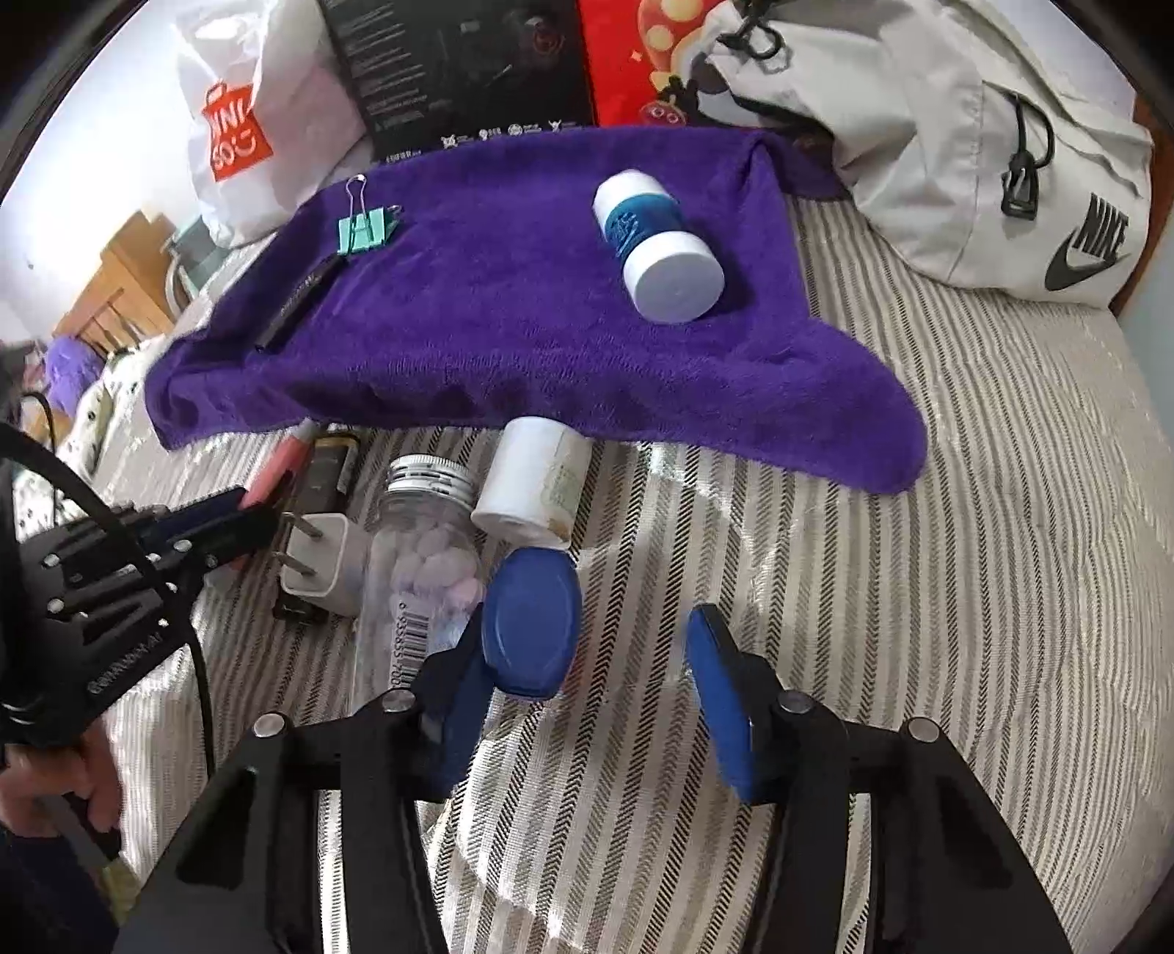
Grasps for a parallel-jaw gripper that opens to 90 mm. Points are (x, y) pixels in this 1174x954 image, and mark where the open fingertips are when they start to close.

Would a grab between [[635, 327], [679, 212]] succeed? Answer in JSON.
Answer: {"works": true}

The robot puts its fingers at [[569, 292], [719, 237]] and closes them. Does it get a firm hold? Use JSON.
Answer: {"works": true}

